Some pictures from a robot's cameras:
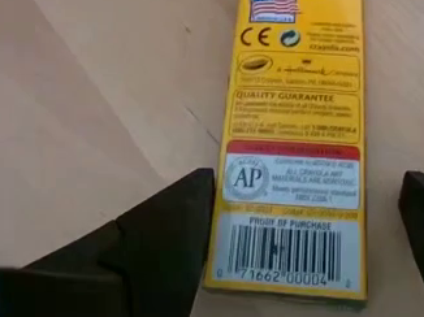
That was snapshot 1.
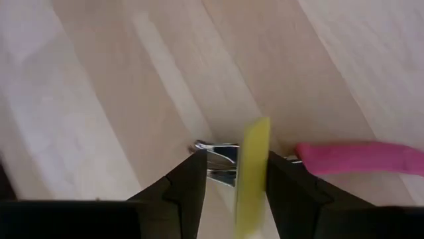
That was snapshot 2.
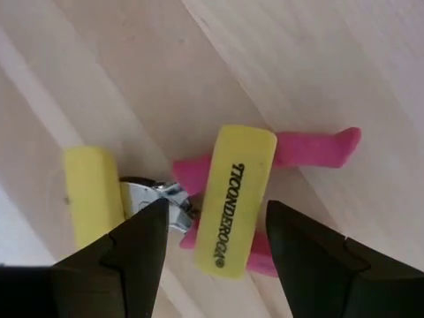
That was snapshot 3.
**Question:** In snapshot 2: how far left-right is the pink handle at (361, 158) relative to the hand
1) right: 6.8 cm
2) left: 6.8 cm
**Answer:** 1) right: 6.8 cm

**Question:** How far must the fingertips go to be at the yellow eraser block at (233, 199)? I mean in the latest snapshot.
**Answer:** 0.8 cm.

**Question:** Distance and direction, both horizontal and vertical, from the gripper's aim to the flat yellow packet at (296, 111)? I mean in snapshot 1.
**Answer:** Left: 0.3 cm and up: 1.7 cm.

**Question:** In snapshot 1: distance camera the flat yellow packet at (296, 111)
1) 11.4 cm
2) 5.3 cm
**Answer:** 1) 11.4 cm

